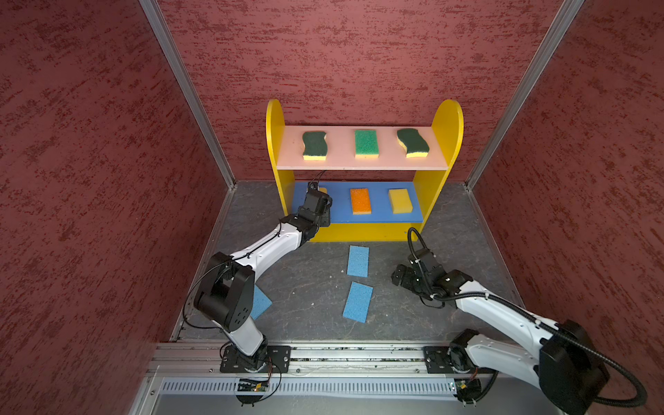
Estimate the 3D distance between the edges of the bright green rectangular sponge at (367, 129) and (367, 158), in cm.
11.1
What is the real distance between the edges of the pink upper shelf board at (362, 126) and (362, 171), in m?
0.165
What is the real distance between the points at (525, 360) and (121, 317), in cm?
95.4
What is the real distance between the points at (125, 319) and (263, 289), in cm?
37.6
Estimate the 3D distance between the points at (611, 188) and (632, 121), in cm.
15.8
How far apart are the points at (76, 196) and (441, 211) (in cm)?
118.5
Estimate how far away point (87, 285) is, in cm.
56.2
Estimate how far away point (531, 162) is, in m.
0.880
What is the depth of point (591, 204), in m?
0.671
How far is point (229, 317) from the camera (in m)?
0.455
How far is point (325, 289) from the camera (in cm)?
90.2
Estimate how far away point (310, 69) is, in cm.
84.9
